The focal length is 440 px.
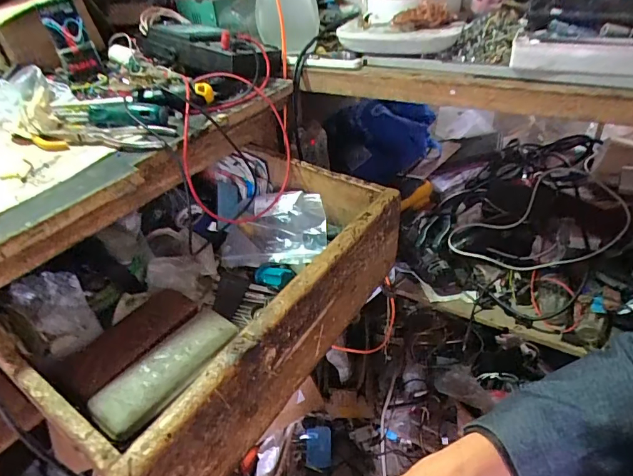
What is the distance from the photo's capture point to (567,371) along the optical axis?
0.34m

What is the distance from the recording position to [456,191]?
3.058ft

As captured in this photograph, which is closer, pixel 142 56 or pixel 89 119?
pixel 89 119

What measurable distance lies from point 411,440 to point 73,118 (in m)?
0.88

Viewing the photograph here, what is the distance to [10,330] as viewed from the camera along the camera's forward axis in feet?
1.41

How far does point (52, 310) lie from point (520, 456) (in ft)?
1.43

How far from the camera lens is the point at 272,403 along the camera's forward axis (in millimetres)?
425

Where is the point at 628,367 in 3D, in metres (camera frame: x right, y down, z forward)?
(0.236, 0.097, 0.328)

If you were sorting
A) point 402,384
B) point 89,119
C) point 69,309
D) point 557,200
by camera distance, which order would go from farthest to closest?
point 402,384 > point 557,200 > point 89,119 > point 69,309

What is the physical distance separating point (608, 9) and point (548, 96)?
143 mm

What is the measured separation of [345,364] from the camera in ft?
3.03

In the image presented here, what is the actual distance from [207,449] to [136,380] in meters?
0.10

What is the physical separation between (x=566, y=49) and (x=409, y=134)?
38.7 centimetres

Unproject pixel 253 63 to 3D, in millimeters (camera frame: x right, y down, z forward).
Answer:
(-83, -227, 567)

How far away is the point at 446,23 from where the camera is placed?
1.950 ft

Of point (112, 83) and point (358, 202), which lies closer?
point (358, 202)

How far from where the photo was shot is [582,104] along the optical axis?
1.511 feet

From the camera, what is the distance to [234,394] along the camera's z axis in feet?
1.17

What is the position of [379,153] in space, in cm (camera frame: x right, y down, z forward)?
(13.0, -17.3, 89.0)

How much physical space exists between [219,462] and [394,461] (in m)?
0.71

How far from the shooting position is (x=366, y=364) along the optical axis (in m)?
0.99

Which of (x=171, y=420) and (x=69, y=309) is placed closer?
(x=171, y=420)

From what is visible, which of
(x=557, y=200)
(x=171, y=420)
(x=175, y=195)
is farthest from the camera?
(x=557, y=200)
